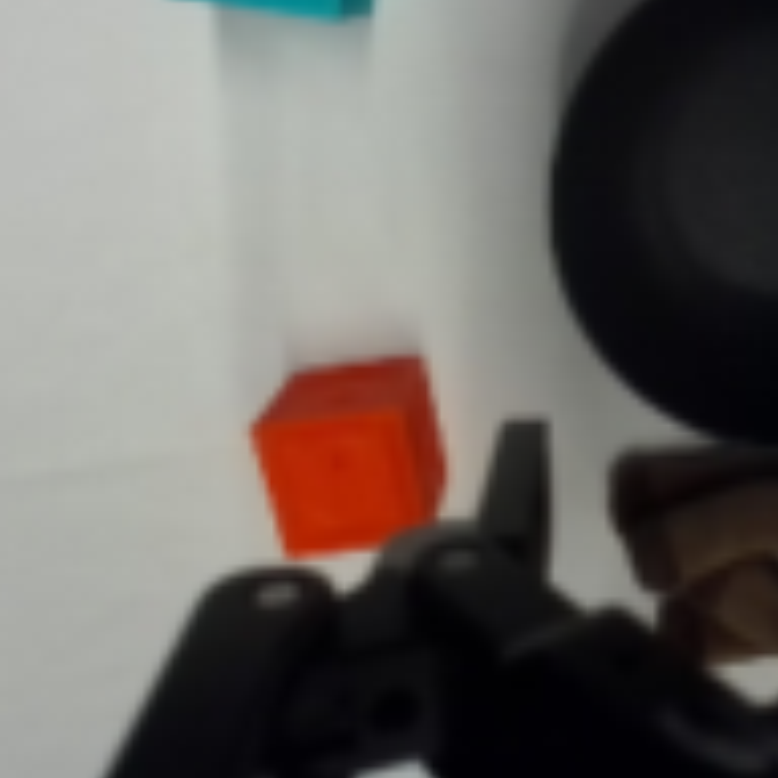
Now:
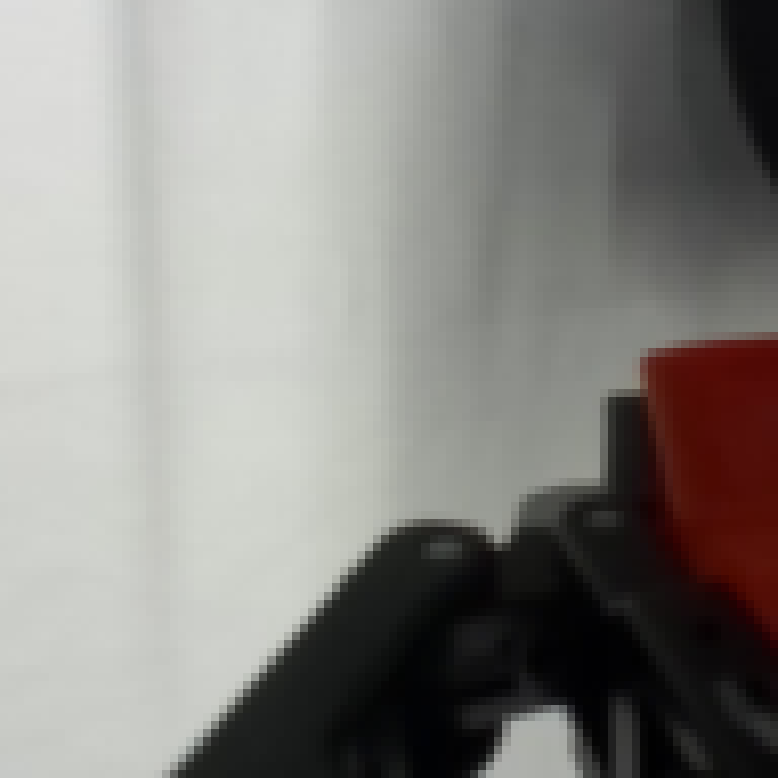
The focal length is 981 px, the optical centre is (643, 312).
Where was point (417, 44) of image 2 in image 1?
[375, 231]
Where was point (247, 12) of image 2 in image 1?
[255, 213]
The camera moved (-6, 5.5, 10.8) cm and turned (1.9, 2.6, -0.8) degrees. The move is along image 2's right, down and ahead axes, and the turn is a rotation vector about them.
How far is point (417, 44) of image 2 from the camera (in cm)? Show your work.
Same point in image 1: (375, 231)
Lens distortion: small
Without the rotation = (375, 231) rotated by (-1.9, -2.6, 0.8) degrees = (328, 259)
Parallax in y = 259 - 44 = 215 px
Pixels from centre = 259 - 312 = -53 px
Depth = (focal length × move down - pixels from centre × move ahead) / parallax = (981 × 5.5 - (-53) × 10.8) / 215 = (5395.5 - (-572.4)) / 215 = 5967.9 / 215 = 27.8 cm
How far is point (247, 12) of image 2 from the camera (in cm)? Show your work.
Same point in image 1: (255, 213)
Lens distortion: small
Without the rotation = (255, 213) rotated by (-1.9, -2.6, 0.8) degrees = (205, 238)
Parallax in y = 238 - 12 = 226 px
Pixels from centre = 238 - 312 = -74 px
Depth = (focal length × move down - pixels from centre × move ahead) / parallax = (981 × 5.5 - (-74) × 10.8) / 226 = (5395.5 - (-799.2)) / 226 = 6194.7 / 226 = 27.4 cm
